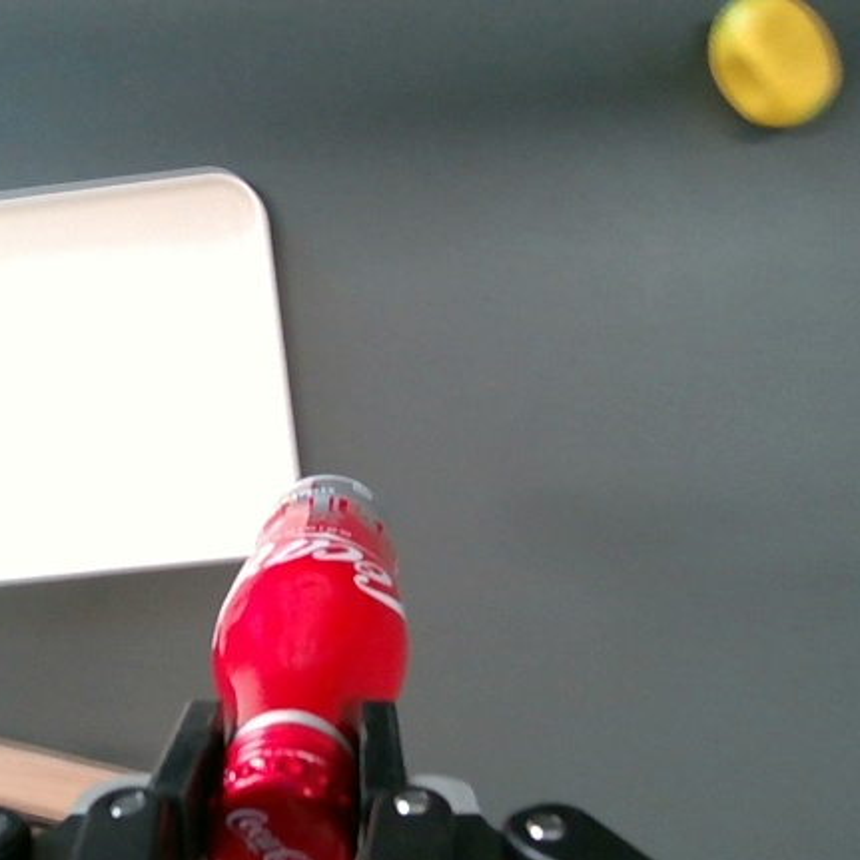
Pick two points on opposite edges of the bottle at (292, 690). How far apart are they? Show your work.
Physical size ≈ 3.9 cm
Endpoints: (218, 690), (397, 692)
Size in the image = sqrt((397 - 218)^2 + (692 - 690)^2) = 179 px
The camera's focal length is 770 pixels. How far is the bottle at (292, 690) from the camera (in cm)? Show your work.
Distance from the camera = focal length * physical size / size in the image = 770 * 3.9 / 179 = 16.8 cm
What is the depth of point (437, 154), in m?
0.51
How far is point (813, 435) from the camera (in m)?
0.54
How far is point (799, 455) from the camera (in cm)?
53.8
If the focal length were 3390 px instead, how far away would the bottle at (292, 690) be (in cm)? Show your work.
Distance from the camera = focal length * physical size / size in the image = 3390 * 3.9 / 179 = 73.9 cm
